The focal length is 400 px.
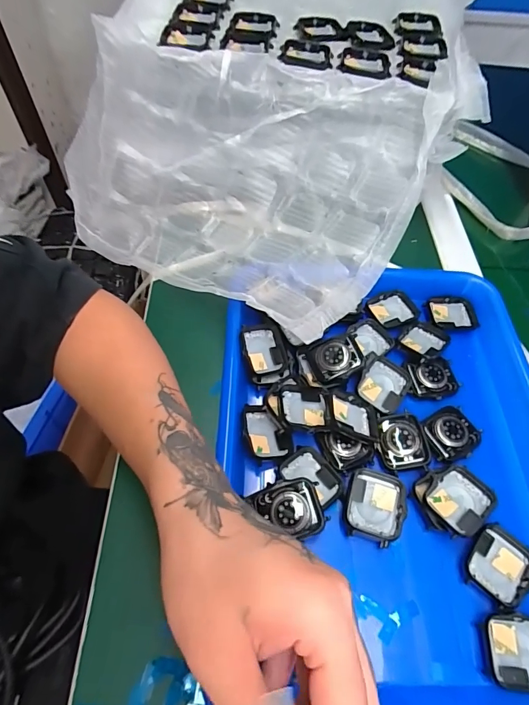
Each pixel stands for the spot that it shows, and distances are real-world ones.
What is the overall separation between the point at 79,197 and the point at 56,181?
3.191ft

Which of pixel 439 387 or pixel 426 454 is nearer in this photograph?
pixel 426 454

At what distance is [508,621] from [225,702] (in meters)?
0.198

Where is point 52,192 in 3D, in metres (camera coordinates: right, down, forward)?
(-0.641, -0.485, 1.224)

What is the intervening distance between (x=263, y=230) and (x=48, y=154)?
1086 millimetres

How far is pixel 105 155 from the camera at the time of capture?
15.84 inches

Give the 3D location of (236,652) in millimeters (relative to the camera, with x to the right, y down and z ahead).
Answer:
(-11, 115, 156)

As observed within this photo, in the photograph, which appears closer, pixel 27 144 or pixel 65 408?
pixel 65 408

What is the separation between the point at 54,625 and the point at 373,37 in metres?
0.559

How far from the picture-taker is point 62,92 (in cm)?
131.1

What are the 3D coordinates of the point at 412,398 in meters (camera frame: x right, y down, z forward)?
(0.124, 0.038, 0.338)

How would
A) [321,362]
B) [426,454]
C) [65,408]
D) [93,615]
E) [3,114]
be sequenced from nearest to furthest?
[93,615] < [426,454] < [321,362] < [65,408] < [3,114]

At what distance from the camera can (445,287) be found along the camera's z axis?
382 millimetres

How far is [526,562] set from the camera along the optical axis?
0.885ft

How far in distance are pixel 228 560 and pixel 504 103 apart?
3.376 ft

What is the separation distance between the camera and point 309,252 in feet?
1.222

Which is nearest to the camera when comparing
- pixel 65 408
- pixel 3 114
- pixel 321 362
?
pixel 321 362

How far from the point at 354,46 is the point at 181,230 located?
0.237m

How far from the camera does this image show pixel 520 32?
1.099 meters

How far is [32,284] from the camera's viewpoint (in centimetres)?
29.1

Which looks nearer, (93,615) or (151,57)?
(93,615)

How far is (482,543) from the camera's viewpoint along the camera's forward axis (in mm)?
275

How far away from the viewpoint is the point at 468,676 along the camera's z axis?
0.790 feet
